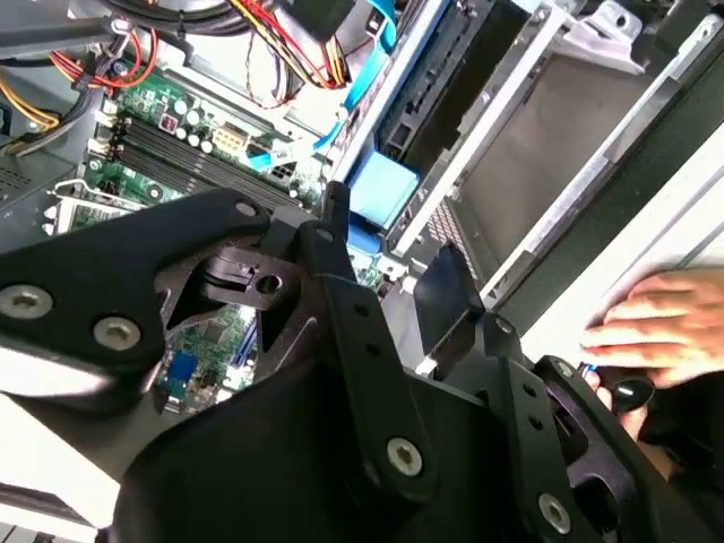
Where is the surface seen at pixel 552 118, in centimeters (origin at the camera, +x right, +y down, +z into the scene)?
(10.7, -8.4, 24.7)

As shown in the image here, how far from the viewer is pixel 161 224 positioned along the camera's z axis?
9.0cm

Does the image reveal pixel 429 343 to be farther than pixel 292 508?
Yes

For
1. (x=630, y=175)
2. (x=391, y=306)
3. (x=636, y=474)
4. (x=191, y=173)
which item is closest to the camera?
(x=636, y=474)

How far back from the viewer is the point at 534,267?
0.181m

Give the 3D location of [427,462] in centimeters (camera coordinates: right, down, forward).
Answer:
(1.0, 2.8, 6.6)

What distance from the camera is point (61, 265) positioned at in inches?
2.77

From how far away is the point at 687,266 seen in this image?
38.0 centimetres

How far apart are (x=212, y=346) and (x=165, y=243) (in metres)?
0.342

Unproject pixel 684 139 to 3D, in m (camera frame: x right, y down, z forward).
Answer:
(0.112, -0.045, 0.153)

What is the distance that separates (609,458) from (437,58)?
137mm

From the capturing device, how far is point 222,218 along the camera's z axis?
0.100 m

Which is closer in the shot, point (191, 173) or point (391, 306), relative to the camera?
point (191, 173)

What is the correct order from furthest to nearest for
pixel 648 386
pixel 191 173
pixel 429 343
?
1. pixel 648 386
2. pixel 191 173
3. pixel 429 343

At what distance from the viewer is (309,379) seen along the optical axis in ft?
0.255

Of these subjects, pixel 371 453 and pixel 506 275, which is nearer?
pixel 371 453

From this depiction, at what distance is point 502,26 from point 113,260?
0.480 ft

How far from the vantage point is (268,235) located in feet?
0.362

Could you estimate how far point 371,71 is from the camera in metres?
0.228

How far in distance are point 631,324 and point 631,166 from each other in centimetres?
26.6

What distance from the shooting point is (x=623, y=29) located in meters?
0.149

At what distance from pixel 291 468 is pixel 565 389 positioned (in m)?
0.078

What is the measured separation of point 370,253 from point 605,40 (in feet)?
0.387
